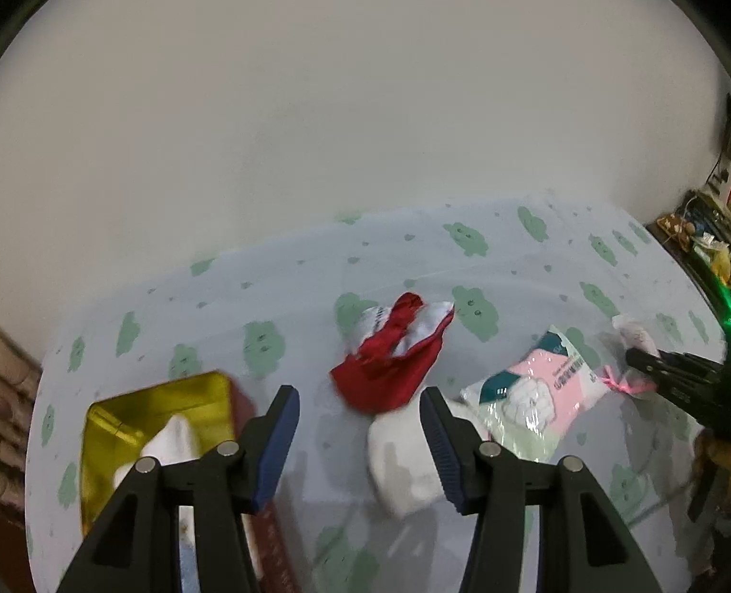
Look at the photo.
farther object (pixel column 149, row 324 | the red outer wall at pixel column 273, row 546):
pixel column 149, row 324
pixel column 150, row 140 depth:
0.233 m
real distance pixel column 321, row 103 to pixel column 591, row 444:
0.437 m
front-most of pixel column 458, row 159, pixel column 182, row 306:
pixel column 182, row 306
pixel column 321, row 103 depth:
0.276 m
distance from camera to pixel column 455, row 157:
0.363 m
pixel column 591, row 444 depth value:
0.172 m
